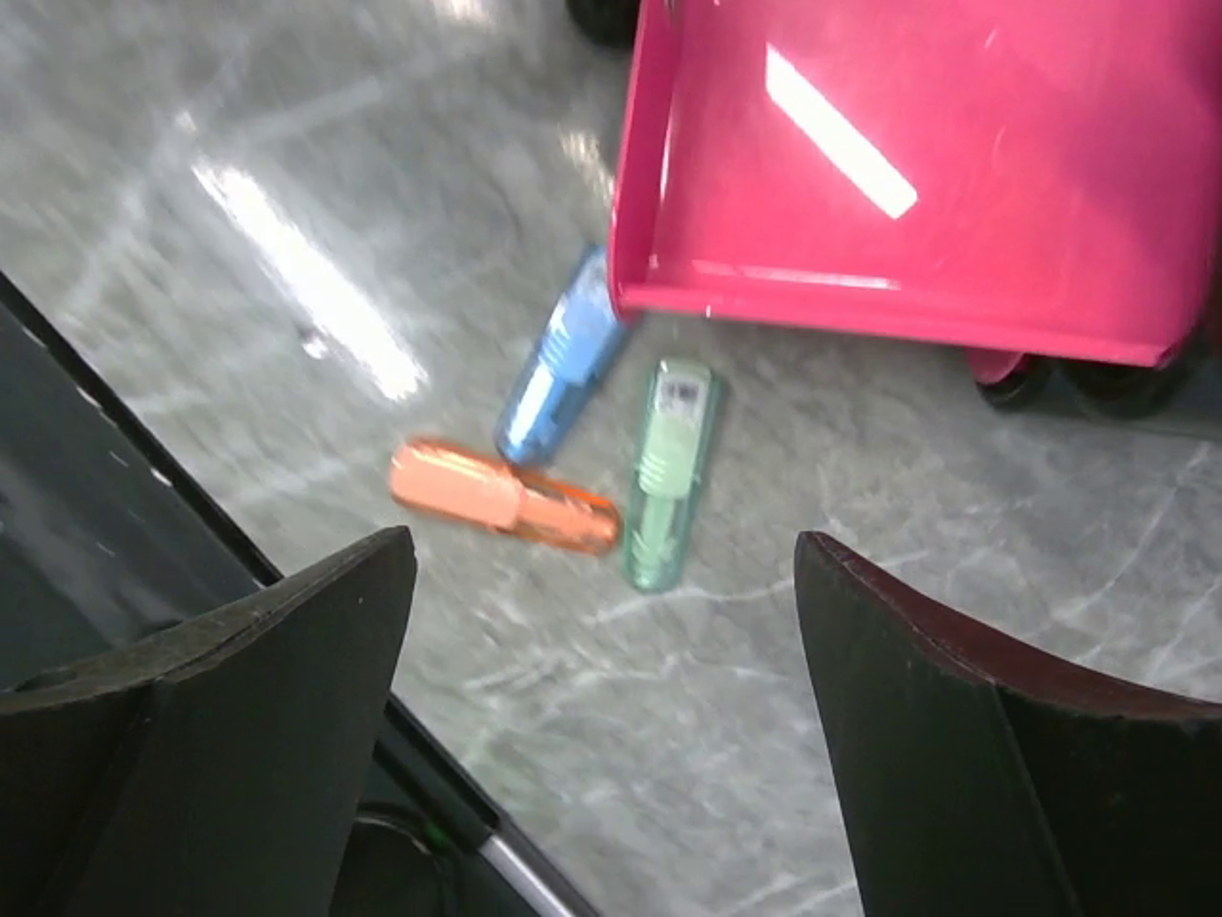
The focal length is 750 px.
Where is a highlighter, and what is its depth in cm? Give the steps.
Location: (443, 478)
Opposite edges: (391, 464), (619, 527)
Span in the image = √((619 - 391)² + (527 - 464)²) = 237 px
Actual span ≈ 8.7 cm
Distance = focal length × actual span / span in the image = 750 × 8.7 / 237 = 27.5 cm
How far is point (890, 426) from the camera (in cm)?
28.1
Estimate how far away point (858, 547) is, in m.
0.285
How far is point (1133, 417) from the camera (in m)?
0.192
